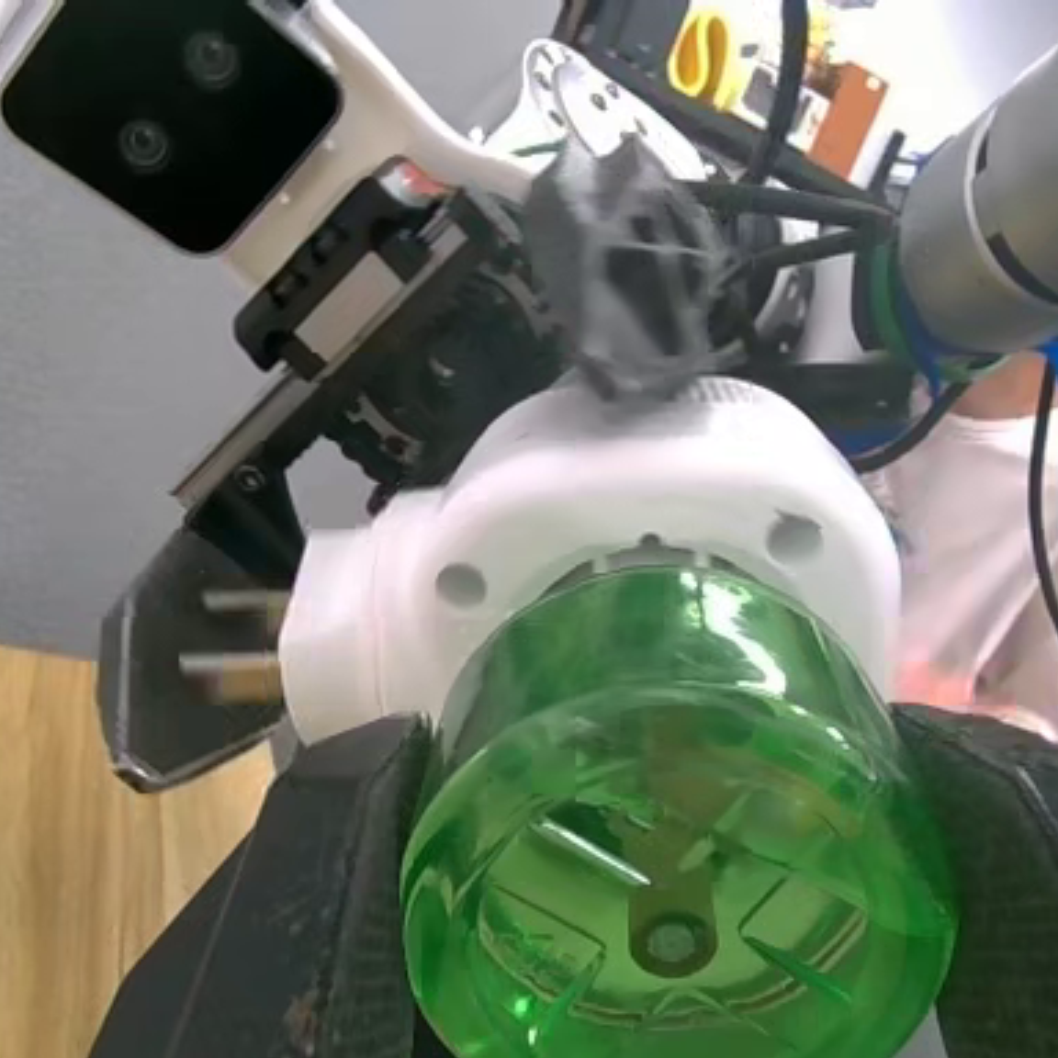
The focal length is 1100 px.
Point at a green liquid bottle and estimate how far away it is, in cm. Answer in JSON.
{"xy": [681, 907], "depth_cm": 8.5}
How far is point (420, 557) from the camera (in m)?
0.114
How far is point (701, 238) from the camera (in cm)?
11.9
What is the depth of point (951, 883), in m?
0.083
